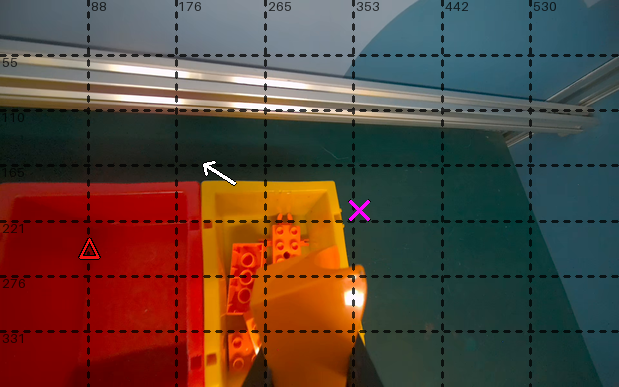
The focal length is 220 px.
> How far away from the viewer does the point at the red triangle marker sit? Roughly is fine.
204 millimeters
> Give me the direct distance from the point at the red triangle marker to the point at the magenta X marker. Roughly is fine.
297 millimeters
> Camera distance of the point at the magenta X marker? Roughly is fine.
300 millimeters
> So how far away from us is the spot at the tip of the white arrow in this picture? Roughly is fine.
258 millimeters
